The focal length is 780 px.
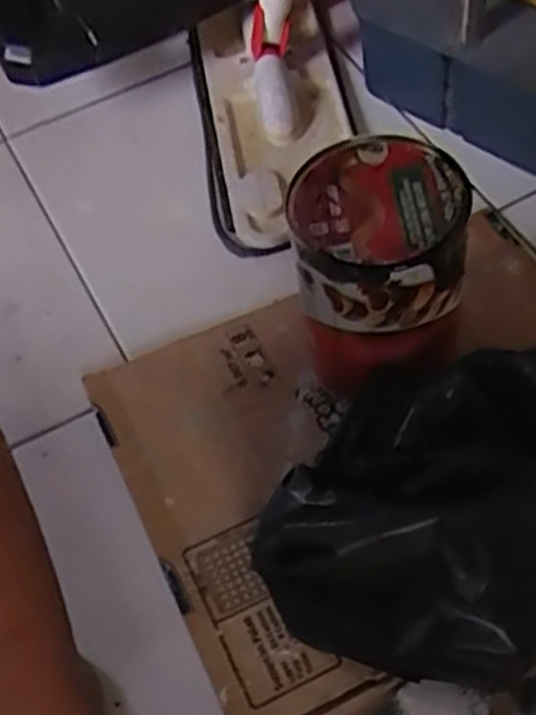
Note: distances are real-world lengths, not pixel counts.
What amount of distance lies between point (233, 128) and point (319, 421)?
292mm

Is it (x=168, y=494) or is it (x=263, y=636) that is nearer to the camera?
(x=263, y=636)

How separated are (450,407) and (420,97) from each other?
1.131ft

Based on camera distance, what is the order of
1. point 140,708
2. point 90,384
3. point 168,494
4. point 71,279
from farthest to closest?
1. point 71,279
2. point 90,384
3. point 168,494
4. point 140,708

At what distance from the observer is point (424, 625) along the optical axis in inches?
14.95

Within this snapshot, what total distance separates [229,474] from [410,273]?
0.576ft

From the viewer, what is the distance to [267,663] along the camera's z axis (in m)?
0.417

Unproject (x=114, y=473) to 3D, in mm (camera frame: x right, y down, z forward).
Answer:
(-99, 76, 510)

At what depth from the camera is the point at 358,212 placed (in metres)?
0.444

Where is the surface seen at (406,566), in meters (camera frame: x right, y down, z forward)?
(0.067, 0.102, 0.368)

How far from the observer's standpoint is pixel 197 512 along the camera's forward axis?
1.566 feet

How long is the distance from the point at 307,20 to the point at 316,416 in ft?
1.402

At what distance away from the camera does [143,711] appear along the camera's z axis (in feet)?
1.366

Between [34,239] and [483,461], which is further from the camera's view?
[34,239]

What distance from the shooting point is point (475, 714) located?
384 mm

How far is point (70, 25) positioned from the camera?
0.683 meters

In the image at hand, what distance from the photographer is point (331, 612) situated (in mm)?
402

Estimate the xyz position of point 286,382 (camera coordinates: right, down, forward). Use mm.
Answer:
(13, 17, 528)

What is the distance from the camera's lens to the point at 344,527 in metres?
0.349

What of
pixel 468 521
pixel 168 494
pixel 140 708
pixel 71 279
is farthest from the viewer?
pixel 71 279

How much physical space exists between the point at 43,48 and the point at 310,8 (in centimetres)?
24.5

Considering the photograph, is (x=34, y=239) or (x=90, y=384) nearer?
(x=90, y=384)

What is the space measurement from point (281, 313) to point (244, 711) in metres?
0.272
